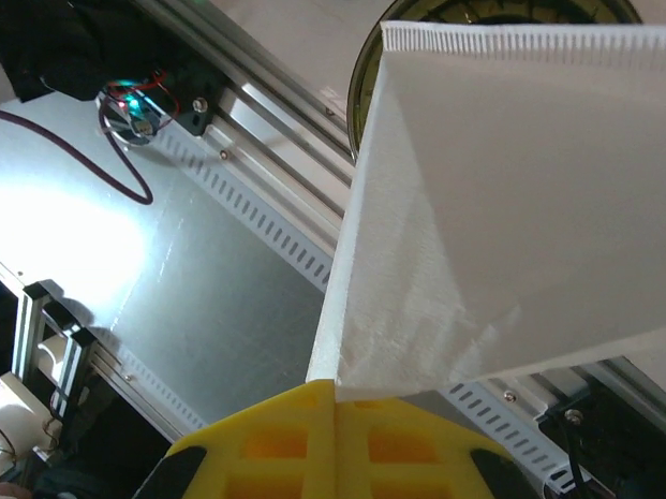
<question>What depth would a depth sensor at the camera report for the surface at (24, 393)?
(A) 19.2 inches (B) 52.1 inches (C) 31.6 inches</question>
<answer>C</answer>
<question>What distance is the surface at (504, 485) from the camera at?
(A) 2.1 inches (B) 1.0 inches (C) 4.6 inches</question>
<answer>A</answer>
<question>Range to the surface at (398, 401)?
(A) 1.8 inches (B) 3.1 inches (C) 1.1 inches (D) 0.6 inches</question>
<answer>B</answer>
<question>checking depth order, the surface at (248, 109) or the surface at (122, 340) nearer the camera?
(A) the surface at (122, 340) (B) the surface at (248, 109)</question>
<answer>B</answer>
